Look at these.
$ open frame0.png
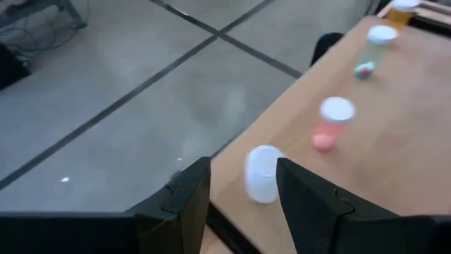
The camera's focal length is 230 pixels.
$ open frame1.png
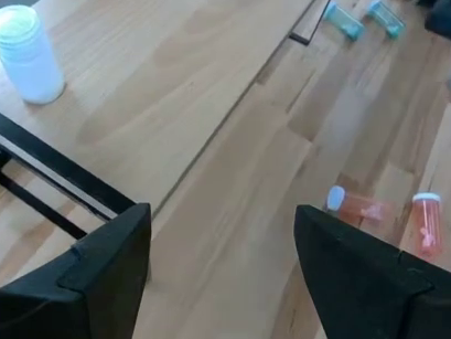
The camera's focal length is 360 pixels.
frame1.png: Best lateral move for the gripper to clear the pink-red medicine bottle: left.
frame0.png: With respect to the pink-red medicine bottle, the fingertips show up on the left side of the frame.
